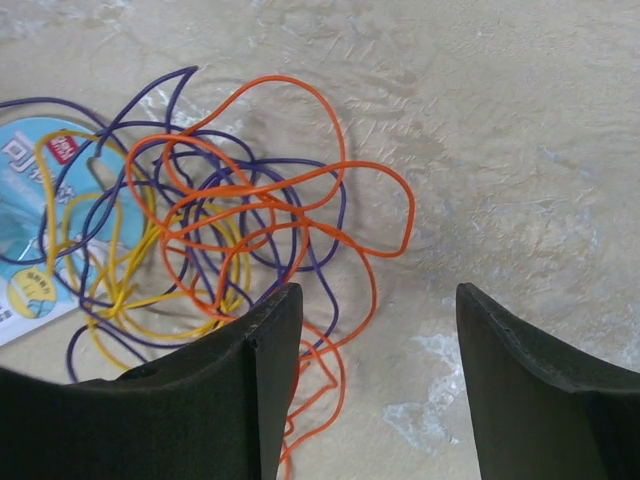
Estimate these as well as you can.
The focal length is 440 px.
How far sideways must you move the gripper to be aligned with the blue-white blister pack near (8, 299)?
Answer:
From here, 165 millimeters left.
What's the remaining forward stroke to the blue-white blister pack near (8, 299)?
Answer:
Around 19 millimeters to go.
